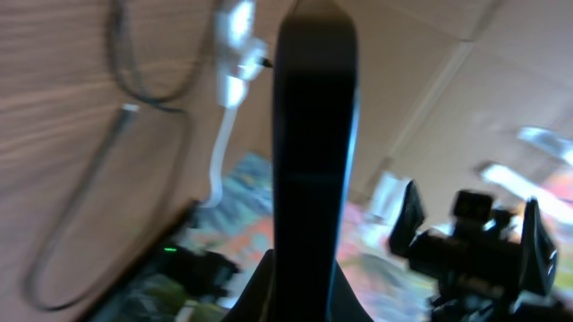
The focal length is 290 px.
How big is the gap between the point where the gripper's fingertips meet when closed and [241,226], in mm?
1223

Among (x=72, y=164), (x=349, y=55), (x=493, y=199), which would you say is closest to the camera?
(x=349, y=55)

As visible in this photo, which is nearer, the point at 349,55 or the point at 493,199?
the point at 349,55

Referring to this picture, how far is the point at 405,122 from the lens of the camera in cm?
89.5

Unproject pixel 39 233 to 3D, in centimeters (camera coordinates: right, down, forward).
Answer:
(-23.4, 6.7, 27.2)

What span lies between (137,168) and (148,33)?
179mm

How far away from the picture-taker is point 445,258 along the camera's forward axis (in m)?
0.307

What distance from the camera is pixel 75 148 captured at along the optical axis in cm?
26.4

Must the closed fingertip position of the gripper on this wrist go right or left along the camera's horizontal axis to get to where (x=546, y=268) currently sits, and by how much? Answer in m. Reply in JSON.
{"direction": "right", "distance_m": 0.227}

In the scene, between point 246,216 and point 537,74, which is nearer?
point 537,74

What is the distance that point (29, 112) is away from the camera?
208 millimetres

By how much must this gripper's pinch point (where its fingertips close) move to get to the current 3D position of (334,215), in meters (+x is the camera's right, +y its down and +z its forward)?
(0.009, -0.024, -0.045)

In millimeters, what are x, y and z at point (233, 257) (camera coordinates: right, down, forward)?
(-255, 452, 1374)

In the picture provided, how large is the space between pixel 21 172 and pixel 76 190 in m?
0.071

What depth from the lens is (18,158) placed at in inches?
8.53

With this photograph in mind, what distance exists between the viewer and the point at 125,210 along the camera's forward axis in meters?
0.405

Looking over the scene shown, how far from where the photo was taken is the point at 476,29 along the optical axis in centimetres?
74.6

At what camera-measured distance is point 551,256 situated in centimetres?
25.9

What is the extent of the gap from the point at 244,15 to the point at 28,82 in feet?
0.949

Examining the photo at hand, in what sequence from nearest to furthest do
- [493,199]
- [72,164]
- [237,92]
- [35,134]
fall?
[35,134], [72,164], [493,199], [237,92]

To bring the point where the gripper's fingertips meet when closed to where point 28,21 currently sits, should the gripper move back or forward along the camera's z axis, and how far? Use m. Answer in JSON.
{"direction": "forward", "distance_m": 0.085}

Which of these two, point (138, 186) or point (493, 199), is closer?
point (493, 199)

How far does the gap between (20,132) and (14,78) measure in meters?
0.042

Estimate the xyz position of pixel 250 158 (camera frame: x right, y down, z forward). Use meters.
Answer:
(-0.140, -0.011, 1.107)

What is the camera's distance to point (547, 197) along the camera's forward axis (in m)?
0.897

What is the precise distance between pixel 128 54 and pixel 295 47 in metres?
0.285

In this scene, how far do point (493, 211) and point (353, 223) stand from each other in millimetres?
806
